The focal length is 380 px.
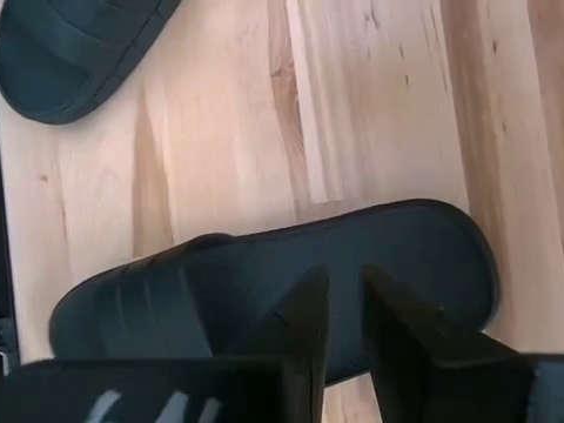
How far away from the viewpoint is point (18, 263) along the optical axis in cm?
27.2

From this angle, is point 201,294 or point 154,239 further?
point 154,239

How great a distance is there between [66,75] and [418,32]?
0.204 m

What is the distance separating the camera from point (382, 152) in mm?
204

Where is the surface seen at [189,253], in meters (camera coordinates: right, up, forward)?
(-0.044, -0.020, 0.187)

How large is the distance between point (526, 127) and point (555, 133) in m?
0.014

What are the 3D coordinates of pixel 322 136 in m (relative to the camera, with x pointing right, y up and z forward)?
(0.023, 0.042, 0.212)

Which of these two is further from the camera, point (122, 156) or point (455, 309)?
point (122, 156)

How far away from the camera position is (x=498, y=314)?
19.0 centimetres

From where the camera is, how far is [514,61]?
184 mm

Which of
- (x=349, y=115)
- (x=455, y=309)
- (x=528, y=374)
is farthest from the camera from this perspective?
(x=349, y=115)

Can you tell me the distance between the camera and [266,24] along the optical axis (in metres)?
0.219

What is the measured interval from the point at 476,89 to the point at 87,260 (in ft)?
0.833

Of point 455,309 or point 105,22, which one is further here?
point 105,22

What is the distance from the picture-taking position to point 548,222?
182mm

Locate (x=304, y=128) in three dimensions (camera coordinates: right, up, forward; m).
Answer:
(0.013, 0.047, 0.215)

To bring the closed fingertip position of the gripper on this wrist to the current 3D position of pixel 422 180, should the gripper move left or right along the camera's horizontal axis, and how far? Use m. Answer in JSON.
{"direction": "right", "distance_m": 0.056}

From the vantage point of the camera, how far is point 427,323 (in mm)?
67

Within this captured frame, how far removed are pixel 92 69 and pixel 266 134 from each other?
0.109m

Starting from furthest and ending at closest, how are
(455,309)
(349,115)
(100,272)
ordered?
(100,272)
(349,115)
(455,309)

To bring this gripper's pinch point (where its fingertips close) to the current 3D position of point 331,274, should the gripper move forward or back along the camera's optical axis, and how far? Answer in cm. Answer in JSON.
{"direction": "forward", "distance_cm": 7.9}

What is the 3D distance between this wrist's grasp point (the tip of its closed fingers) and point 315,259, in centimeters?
8.1

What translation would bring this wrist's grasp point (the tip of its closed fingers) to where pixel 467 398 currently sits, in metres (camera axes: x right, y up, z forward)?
(0.004, -0.005, -0.062)

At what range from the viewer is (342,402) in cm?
21.4

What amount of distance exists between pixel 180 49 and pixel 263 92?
0.060 meters

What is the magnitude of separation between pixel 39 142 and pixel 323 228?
0.670 ft

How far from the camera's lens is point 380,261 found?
0.181 meters
